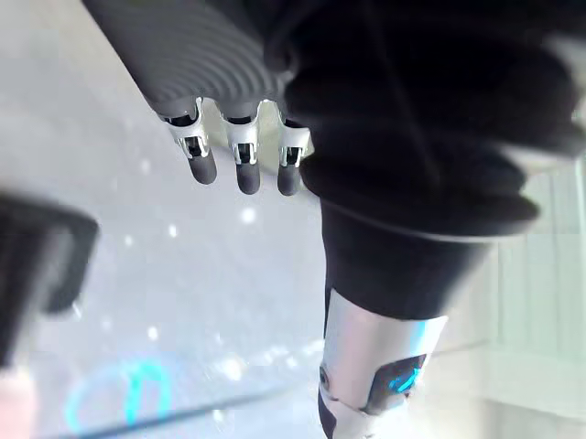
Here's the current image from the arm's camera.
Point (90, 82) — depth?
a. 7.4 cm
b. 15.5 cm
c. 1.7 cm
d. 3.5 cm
b
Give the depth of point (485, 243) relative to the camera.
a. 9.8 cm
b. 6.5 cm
b
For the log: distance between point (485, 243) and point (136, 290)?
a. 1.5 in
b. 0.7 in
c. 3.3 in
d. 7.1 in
d
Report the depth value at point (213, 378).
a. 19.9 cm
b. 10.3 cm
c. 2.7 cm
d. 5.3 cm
a
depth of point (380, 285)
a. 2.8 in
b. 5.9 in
a
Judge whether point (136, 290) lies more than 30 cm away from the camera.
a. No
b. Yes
a
